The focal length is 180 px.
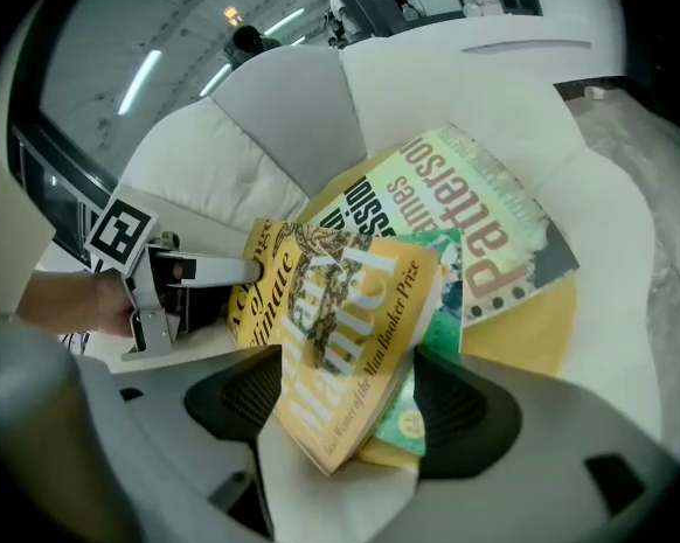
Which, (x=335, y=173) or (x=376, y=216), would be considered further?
(x=335, y=173)

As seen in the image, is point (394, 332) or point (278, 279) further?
point (278, 279)

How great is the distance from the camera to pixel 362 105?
0.223 metres

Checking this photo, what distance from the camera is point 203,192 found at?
0.234m

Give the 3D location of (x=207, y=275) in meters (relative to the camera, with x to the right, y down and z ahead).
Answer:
(-0.112, 0.004, 0.130)

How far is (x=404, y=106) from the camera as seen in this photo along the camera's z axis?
0.188 m

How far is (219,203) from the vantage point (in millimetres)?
249

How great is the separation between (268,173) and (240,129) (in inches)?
3.93

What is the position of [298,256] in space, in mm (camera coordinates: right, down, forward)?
(-37, -13, 155)

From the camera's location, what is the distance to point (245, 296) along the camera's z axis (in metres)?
0.202

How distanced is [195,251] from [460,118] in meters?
0.418

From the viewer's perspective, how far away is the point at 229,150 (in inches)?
9.03

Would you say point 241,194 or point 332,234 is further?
point 241,194

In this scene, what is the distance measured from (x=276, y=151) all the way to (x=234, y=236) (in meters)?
0.166

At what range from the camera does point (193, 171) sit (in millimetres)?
217

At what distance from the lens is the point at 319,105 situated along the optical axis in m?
0.223

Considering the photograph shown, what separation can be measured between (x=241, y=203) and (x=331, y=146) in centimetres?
18.2
